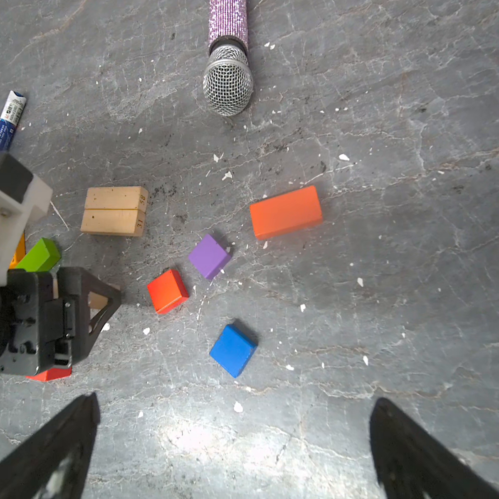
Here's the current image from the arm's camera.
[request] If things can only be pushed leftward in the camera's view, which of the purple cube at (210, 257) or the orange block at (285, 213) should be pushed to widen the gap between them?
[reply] the purple cube
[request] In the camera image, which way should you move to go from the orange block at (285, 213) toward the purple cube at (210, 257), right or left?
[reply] left
